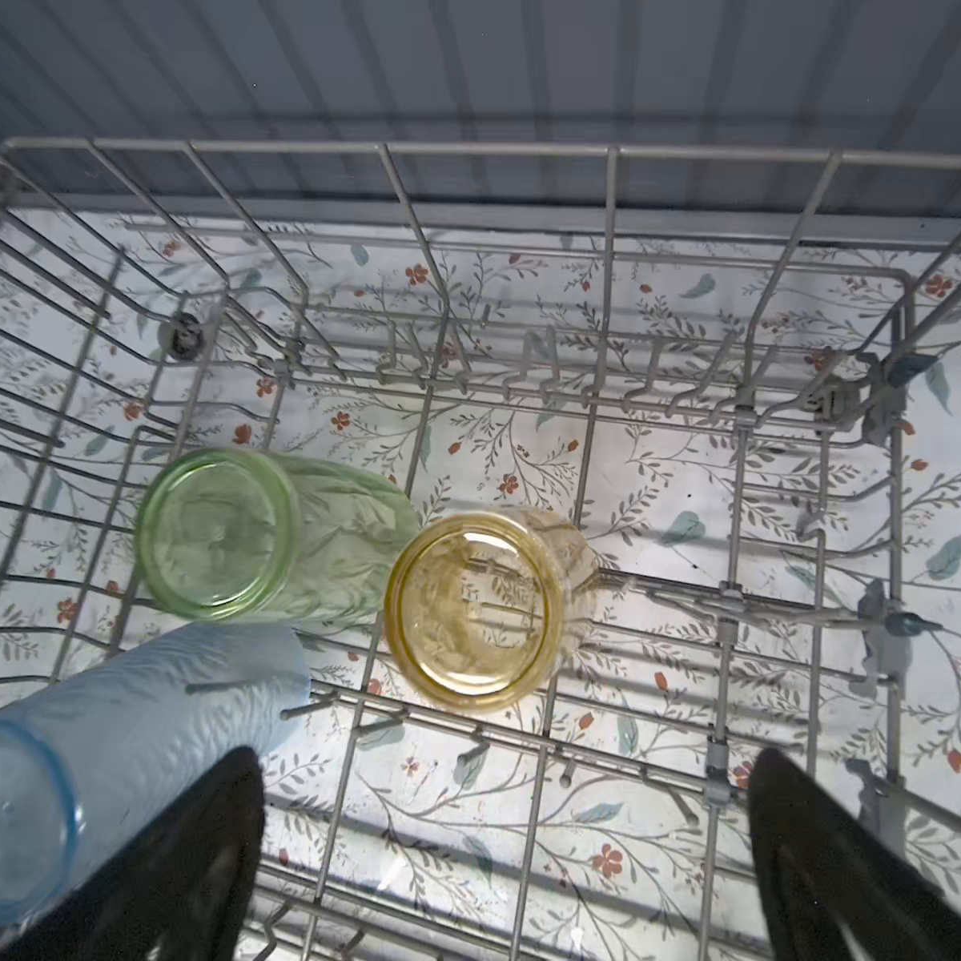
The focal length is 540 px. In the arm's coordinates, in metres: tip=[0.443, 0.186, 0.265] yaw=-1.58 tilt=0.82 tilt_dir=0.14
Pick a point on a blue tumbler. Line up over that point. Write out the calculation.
Blue tumbler: pixel (98, 765)
Spot straight below the gripper: (567, 703)
Error right in the image ≈ -0.162 m
Error up in the image ≈ -0.012 m
Image right, in the arm's axes = (cos(yaw), sin(yaw)) = (cos(-1.58), sin(-1.58)) = (-0.009, -1.000)
Image up, in the arm's axes = (-sin(yaw), cos(yaw)) = (1.000, -0.009)
Move = error right × image right + error up × image up = -0.162 × (-0.009, -1.000) + (-0.012) × (1.000, -0.009) = (-0.011, 0.162) m
New position = tip + move = (0.443, 0.186) + (-0.011, 0.162) = (0.432, 0.348) m
Distance to move = √((-0.011)² + 0.162²) = 0.162 m
Lined up before moving (within 0.02 m)? 0.162 ≥ 0.02, so no
